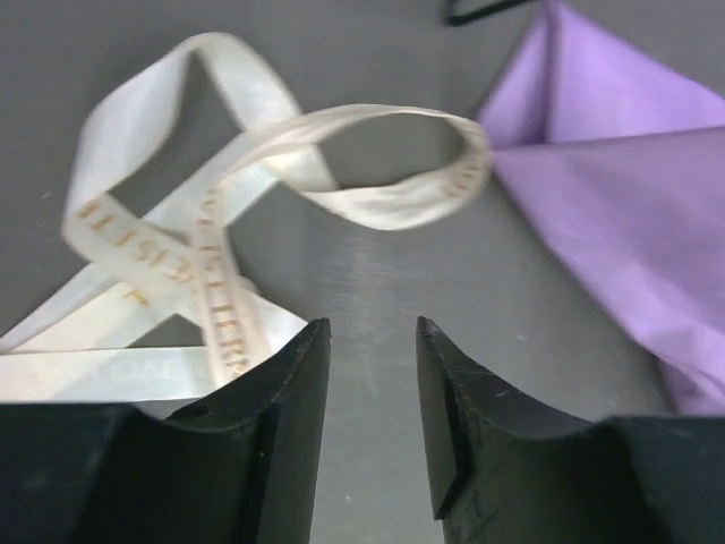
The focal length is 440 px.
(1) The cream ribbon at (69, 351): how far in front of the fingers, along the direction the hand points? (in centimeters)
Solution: 0.9 centimeters
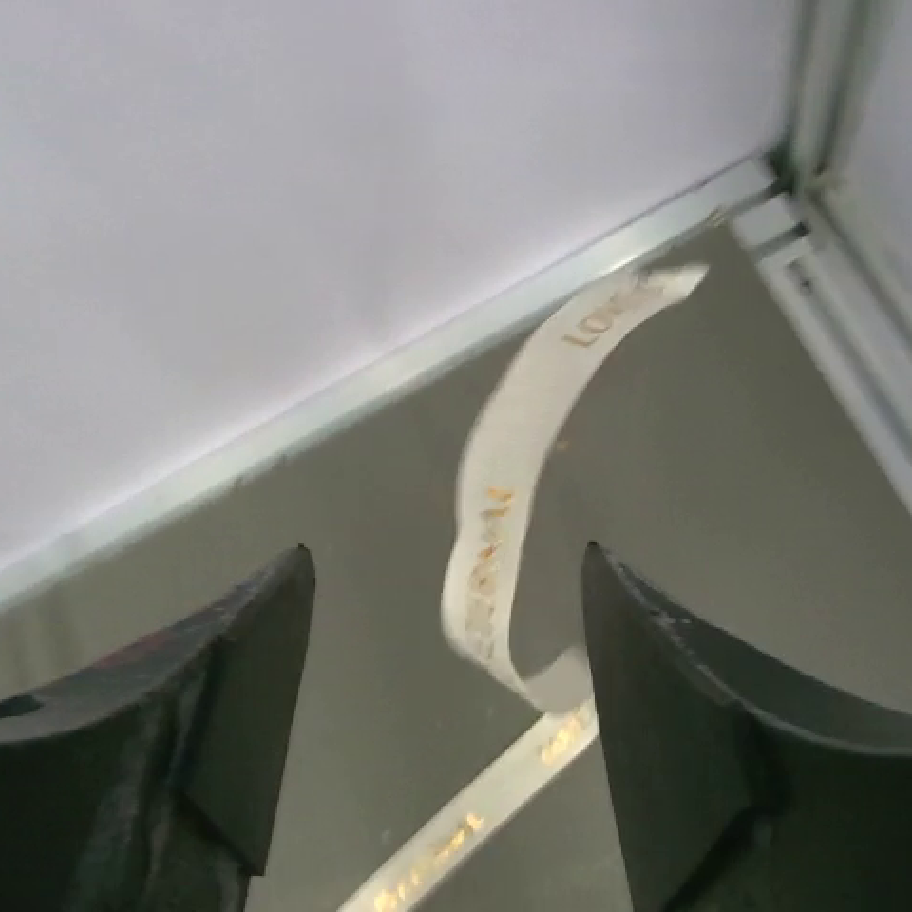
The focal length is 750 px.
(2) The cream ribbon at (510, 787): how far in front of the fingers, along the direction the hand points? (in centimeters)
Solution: 3.9 centimeters
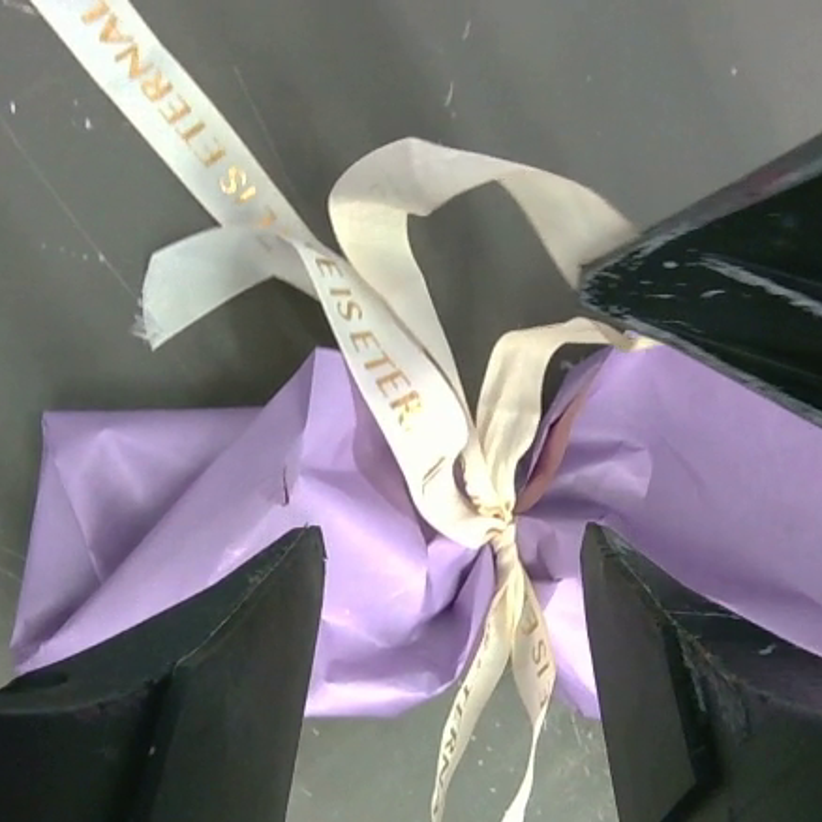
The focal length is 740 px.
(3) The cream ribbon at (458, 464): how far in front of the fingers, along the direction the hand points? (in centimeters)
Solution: 7.6 centimeters
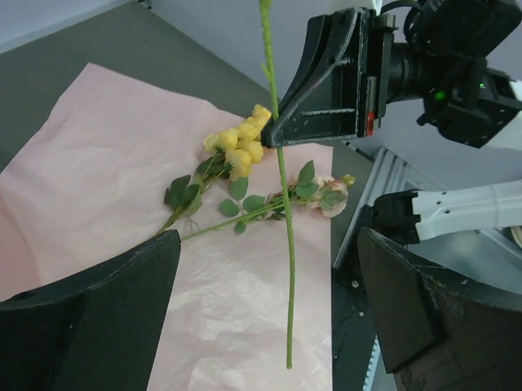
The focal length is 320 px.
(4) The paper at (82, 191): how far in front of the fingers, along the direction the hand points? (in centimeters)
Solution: 23.3 centimeters
